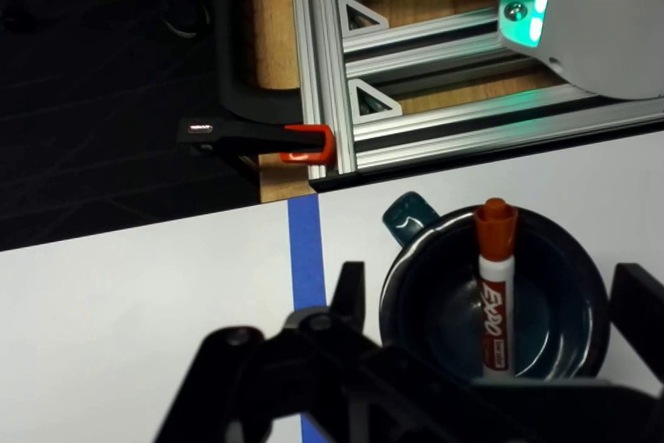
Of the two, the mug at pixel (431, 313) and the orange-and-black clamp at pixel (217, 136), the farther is the orange-and-black clamp.
